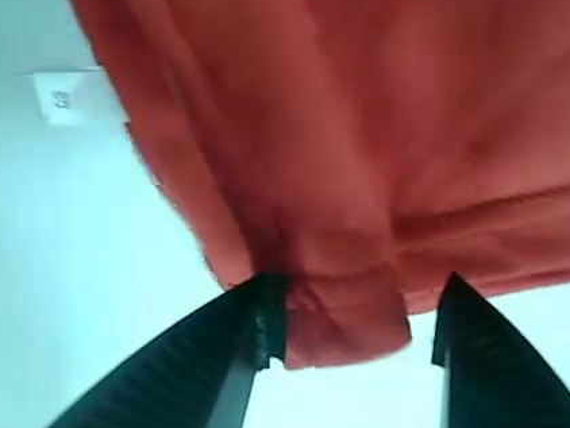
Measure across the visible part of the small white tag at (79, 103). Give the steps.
Real size ~ 1.4 cm
Opposite edges: (77, 70), (81, 124)
Size in pixels = sqrt((81 - 77)**2 + (124 - 70)**2) = 54 px
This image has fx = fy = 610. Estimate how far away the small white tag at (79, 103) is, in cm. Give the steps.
Distance from the camera = focal length * real size / size in pixels = 610 * 1.4 / 54 = 15.8 cm
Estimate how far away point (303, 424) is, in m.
0.206
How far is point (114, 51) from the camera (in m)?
0.138
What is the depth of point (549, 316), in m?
0.183
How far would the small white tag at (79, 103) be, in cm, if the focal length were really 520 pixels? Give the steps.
Distance from the camera = focal length * real size / size in pixels = 520 * 1.4 / 54 = 13.5 cm
